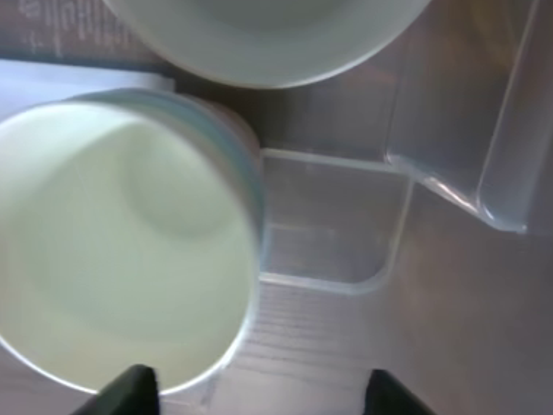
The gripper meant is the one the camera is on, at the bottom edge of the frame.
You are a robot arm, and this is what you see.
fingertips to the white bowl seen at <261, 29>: 14.4 centimetres
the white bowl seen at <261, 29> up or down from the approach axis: up
